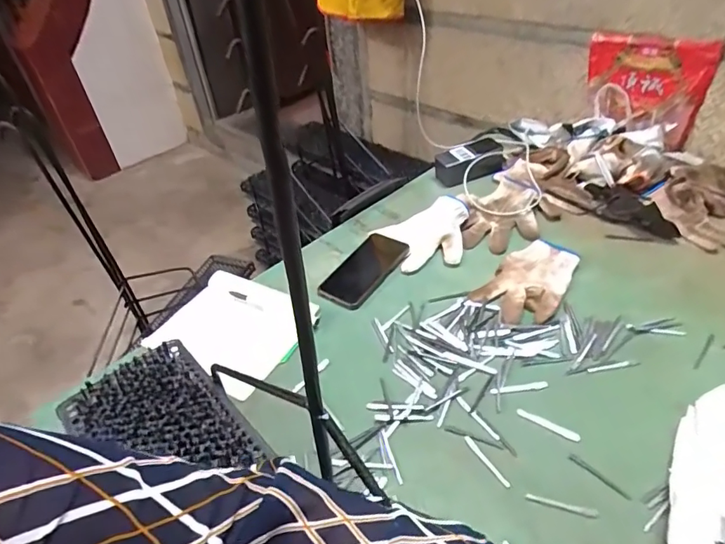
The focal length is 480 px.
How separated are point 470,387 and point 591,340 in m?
0.18

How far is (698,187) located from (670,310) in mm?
283

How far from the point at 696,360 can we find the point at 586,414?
0.17 meters

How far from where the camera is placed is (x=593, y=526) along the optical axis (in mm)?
465

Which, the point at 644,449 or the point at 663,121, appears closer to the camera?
the point at 644,449

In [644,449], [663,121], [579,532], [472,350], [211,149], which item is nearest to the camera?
[579,532]

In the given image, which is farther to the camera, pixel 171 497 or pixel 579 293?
pixel 579 293

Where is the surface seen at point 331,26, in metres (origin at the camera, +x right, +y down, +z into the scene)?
(-0.088, -0.687, 1.345)

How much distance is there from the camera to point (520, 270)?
0.74 metres

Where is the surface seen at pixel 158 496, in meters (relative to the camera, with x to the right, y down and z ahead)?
(-0.086, 0.095, 0.203)

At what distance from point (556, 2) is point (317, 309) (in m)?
0.75

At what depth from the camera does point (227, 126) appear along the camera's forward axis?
90.56 inches

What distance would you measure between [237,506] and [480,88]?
114.1 centimetres

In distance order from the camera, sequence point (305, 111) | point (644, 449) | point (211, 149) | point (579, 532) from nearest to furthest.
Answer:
point (579, 532)
point (644, 449)
point (211, 149)
point (305, 111)

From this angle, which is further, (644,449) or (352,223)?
(352,223)

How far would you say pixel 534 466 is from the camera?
1.679 feet

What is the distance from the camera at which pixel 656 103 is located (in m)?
0.88

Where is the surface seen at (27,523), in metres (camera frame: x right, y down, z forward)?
(-0.114, 0.086, 0.164)

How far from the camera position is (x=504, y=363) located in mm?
619

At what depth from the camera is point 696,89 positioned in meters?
0.83

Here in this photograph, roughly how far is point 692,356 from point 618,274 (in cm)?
15.8

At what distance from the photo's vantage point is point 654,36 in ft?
2.79

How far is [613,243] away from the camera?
78.0 centimetres
